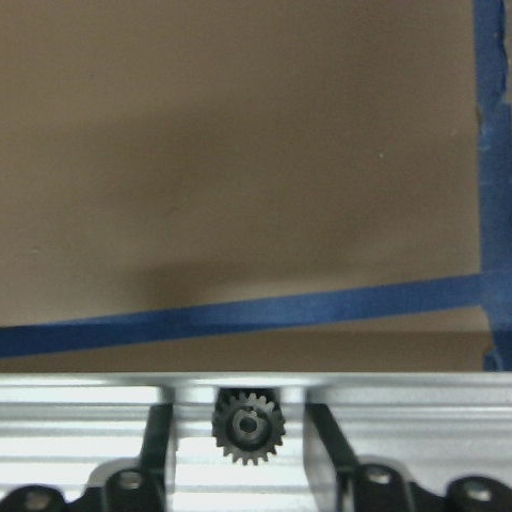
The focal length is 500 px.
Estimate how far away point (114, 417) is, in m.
0.158
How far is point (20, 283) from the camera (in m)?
0.154
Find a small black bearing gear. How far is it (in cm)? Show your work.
Position in the image: (248, 421)
Endpoints: (212, 428), (283, 428)
Size in pixels = 283 - 212 = 71 px
Physical size ~ 2.0 cm
Depth = focal length * physical size / size in pixels = 500 * 2.0 / 71 = 14.1 cm
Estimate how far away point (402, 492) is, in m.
0.106
